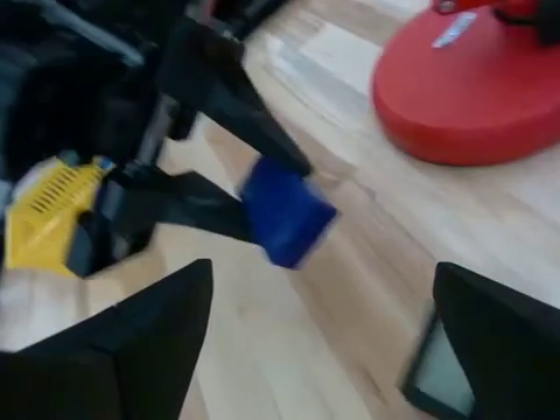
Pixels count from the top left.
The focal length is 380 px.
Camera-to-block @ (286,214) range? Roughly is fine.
About 6 inches
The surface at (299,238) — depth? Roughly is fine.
About 6 inches
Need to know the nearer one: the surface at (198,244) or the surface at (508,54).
The surface at (508,54)
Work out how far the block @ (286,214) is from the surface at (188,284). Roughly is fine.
About 3 inches
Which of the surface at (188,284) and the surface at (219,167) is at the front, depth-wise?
The surface at (188,284)
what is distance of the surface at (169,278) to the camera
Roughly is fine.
About 4 inches
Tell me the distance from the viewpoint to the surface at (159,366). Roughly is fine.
About 3 inches
